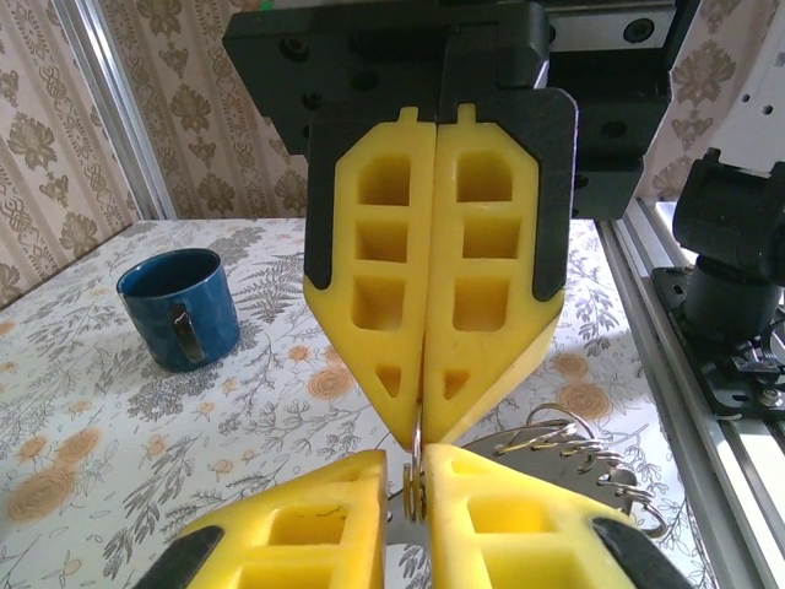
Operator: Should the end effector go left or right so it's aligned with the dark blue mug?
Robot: left
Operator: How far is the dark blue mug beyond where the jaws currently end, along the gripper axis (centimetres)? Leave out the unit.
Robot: 27.8
